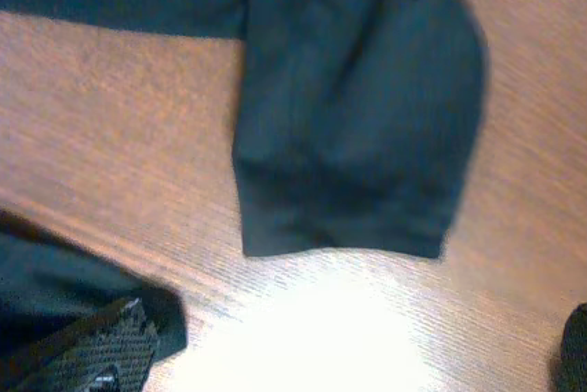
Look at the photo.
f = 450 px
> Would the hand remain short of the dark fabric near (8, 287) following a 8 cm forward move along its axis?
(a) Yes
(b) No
(a) Yes
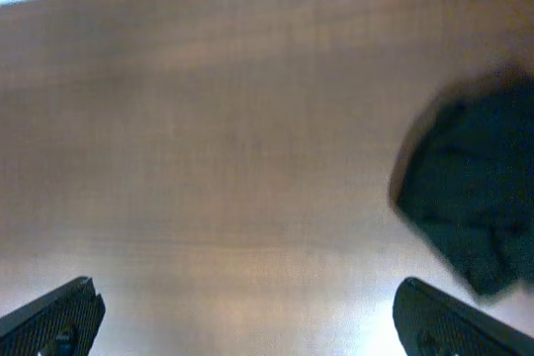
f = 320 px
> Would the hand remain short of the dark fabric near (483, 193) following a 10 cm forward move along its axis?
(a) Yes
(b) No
(a) Yes
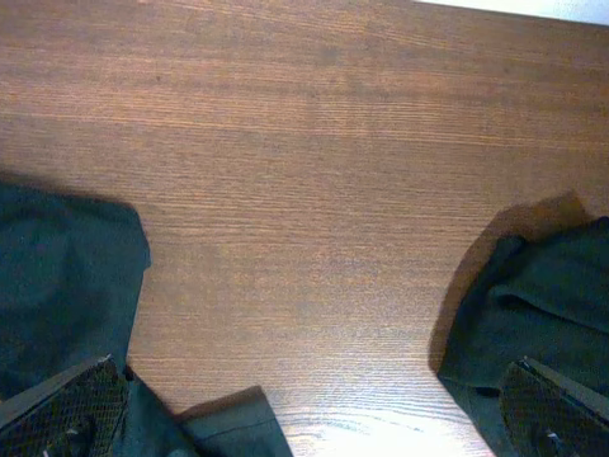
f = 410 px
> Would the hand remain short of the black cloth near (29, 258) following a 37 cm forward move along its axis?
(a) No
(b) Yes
(a) No
